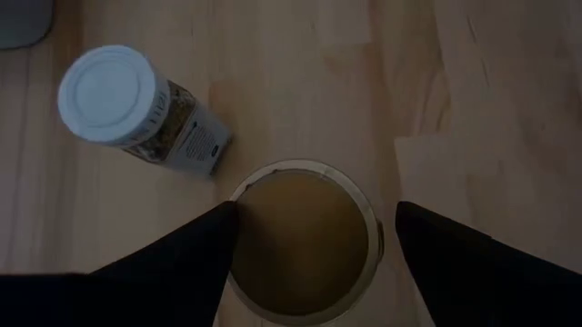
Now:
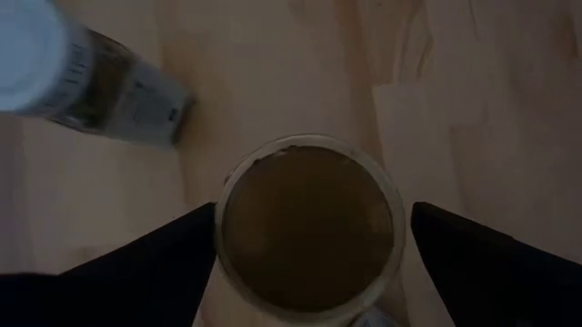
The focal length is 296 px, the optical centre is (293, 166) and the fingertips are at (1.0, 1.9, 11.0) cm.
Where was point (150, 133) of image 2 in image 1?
[196, 165]
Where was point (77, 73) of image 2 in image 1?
[157, 114]
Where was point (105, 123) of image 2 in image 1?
[166, 155]
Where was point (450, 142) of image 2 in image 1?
[466, 190]
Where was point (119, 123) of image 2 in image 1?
[175, 155]
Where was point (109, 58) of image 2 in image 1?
[177, 102]
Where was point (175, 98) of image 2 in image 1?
[218, 136]
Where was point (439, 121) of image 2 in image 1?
[456, 171]
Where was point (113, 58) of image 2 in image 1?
[180, 102]
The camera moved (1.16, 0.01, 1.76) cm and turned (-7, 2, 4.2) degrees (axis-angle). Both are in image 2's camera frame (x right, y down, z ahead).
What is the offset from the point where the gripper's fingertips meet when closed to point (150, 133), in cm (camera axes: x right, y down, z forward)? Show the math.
Match in image 1: (196, 165)
Lens distortion: small
With the camera's turn undone = (196, 165) rotated by (7, -2, -4.2) degrees = (183, 136)
Disparity in x = 183 - 150 = 33 px
Pixels from centre = 183 - 293 = -110 px
Depth = (focal length * move right - pixels from centre * move ahead) / disparity = (296 * 1.16 - (-110) * 1.76) / 33 = (343.36 - (-193.6)) / 33 = 536.96 / 33 = 16.3 cm
Right of the camera = (x - centre x) * depth / focal length = (150 - 293) * 16.3 / 296 = -7.9 cm
Down from the camera = (y - centre y) * depth / focal length = (133 - 166) * 16.3 / 296 = -1.8 cm
From the fingertips = (right, down, depth) - fingertips = (-7.9, -1.8, 16.3) - (1.0, 1.9, 11.0) = (-8.9, -3.7, 5.3) cm
Would the fingertips close on that exact spot? no
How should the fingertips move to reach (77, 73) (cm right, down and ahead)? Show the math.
Match in image 1: (157, 114)
Lens distortion: small
With the camera's turn undone = (157, 114) rotated by (7, -2, -4.2) degrees = (135, 86)
Disparity in x = 135 - 77 = 58 px
Pixels from centre = 135 - 293 = -158 px
Depth = (focal length * move right - pixels from centre * move ahead) / disparity = (296 * 1.16 - (-158) * 1.76) / 58 = (343.36 - (-278.08)) / 58 = 621.44 / 58 = 10.7 cm
Right of the camera = (x - centre x) * depth / focal length = (77 - 293) * 10.7 / 296 = -7.8 cm
Down from the camera = (y - centre y) * depth / focal length = (73 - 166) * 10.7 / 296 = -3.4 cm
From the fingertips = (right, down, depth) - fingertips = (-7.8, -3.4, 10.7) - (1.0, 1.9, 11.0) = (-8.8, -5.3, -0.3) cm
Would the fingertips close on that exact spot? no
